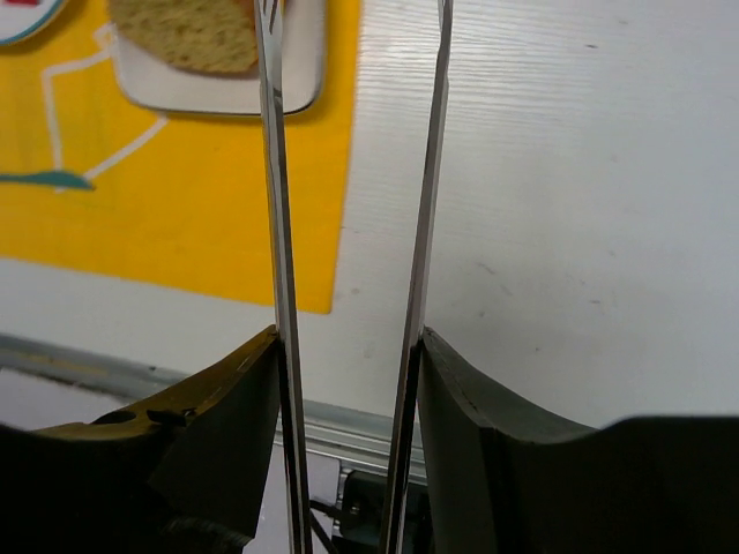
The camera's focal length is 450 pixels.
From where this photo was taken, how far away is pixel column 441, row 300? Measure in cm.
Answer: 35.3 centimeters
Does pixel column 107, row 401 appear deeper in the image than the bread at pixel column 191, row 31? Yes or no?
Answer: Yes
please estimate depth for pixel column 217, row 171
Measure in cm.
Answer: 35.8 centimeters
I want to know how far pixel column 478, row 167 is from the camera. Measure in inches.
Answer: 12.7 inches
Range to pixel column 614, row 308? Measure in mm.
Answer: 330 millimeters
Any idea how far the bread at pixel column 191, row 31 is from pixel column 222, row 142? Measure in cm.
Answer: 8.1 centimeters
